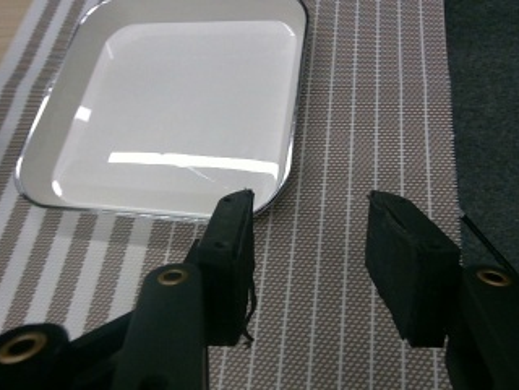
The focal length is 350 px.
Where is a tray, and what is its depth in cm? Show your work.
Position in the image: (171, 98)
Endpoints: (41, 108), (294, 108)
Apparent size = 294 - 41 = 253 px
Actual size ~ 14.7 cm
Distance from the camera = focal length * actual size / apparent size = 350 * 14.7 / 253 = 20.3 cm
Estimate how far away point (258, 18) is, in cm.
23.0
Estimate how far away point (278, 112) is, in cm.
20.1
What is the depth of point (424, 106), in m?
0.188
